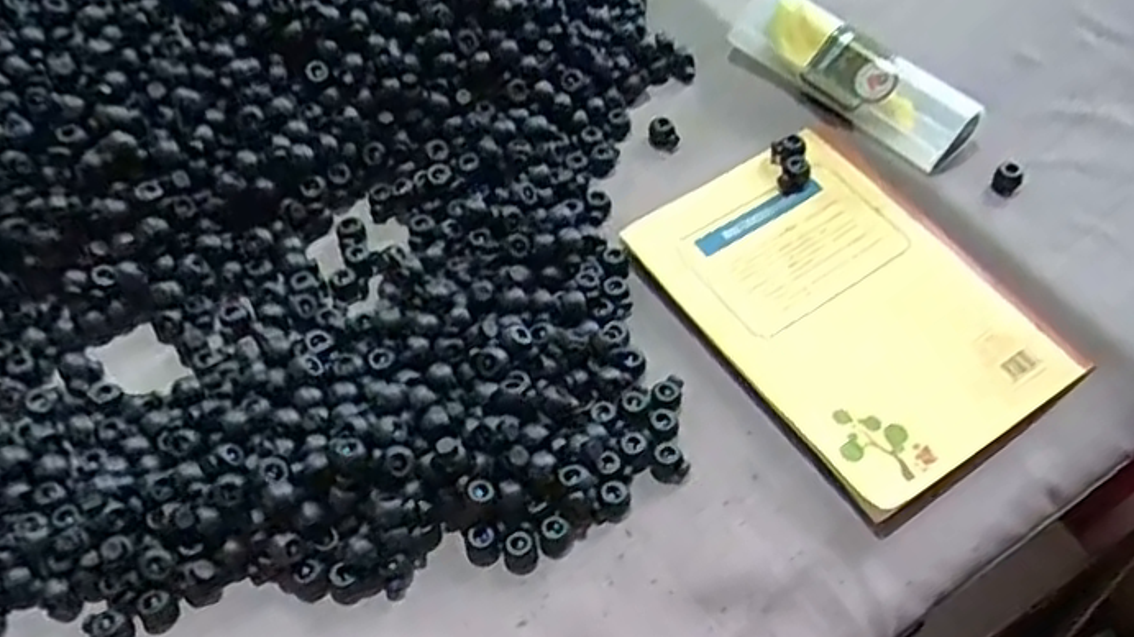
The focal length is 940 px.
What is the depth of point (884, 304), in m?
0.471
